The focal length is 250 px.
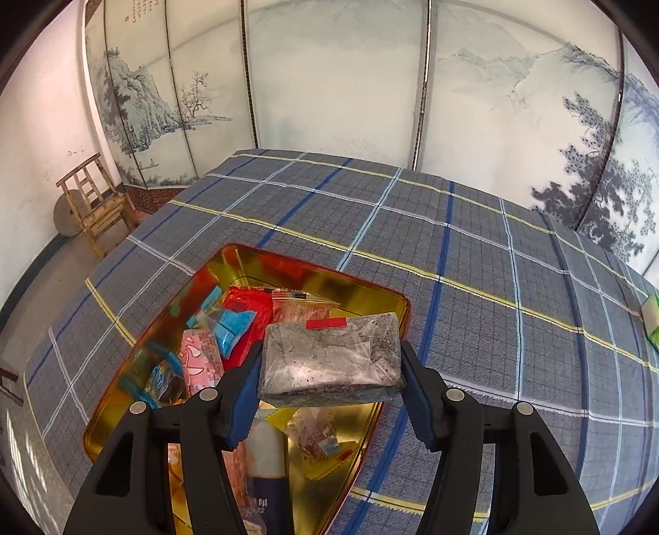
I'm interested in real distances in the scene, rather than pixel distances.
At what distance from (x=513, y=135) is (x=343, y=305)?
0.57 metres

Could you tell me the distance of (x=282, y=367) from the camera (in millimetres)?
99

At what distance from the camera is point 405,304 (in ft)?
0.58

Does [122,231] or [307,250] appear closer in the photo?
[307,250]

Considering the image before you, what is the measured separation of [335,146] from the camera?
63.2 centimetres

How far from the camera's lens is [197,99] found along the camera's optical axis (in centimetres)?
69.6

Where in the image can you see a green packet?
(653, 319)

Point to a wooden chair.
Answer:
[97, 203]

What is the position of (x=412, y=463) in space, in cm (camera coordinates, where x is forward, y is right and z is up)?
(14.0, 5.9, -13.4)

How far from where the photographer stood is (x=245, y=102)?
621mm

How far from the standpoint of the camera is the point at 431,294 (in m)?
0.24

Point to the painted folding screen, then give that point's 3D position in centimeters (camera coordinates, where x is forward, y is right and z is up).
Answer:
(330,82), at (49.7, -0.2, 49.3)

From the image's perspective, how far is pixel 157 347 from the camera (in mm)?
173

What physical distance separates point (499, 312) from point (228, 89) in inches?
36.05

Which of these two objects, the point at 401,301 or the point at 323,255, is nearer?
the point at 401,301

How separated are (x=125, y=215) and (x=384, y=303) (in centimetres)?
190.4

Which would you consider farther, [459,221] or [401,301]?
[459,221]

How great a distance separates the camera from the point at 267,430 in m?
0.14

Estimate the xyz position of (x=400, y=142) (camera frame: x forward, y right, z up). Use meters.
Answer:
(0.551, 0.174, 0.341)

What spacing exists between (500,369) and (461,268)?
0.13 metres
